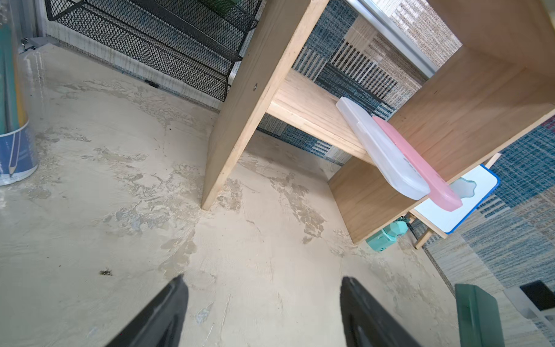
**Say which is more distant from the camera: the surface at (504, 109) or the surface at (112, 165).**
The surface at (504, 109)

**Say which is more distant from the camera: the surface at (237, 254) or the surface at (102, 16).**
The surface at (102, 16)

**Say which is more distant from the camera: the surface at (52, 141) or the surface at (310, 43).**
The surface at (310, 43)

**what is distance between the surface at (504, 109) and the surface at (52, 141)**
27.8 inches

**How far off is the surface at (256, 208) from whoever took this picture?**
16.3 inches

